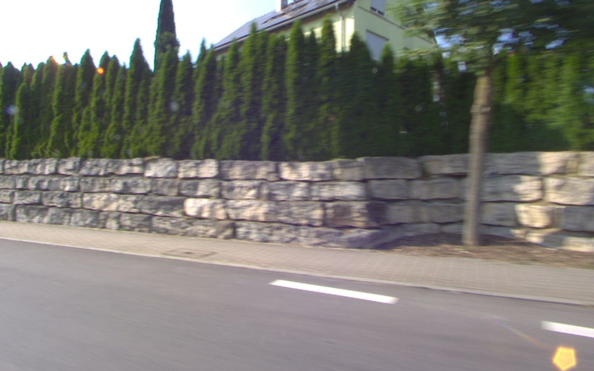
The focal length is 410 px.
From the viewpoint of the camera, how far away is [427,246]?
7.89 metres

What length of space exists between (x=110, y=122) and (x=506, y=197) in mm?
10258

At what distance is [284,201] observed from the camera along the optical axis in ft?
29.8

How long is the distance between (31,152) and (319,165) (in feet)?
32.5

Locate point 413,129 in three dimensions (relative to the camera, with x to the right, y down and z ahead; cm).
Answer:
(269, -127, 970)

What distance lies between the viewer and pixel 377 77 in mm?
9449

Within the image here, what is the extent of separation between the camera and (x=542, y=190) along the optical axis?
8.16 m

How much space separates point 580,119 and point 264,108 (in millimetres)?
6381

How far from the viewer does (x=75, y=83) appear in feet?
40.1

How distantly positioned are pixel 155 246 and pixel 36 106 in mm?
8172

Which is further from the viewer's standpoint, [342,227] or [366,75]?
[366,75]

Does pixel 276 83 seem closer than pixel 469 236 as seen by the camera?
No

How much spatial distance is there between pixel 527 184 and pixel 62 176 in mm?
11861

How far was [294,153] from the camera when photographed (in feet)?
30.6

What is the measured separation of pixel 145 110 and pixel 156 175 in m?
1.94

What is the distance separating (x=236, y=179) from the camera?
31.5 ft

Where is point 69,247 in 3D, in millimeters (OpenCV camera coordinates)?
(-4526, 1195, 7839)

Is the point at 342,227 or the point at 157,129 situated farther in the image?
the point at 157,129

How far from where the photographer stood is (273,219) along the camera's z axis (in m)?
8.74

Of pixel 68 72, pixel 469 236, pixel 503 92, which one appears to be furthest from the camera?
pixel 68 72

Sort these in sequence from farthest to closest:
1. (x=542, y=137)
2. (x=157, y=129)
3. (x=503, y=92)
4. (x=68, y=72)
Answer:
(x=68, y=72), (x=157, y=129), (x=503, y=92), (x=542, y=137)

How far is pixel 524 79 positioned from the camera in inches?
359

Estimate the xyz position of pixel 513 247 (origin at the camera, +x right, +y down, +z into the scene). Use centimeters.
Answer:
(386, 107, 772)
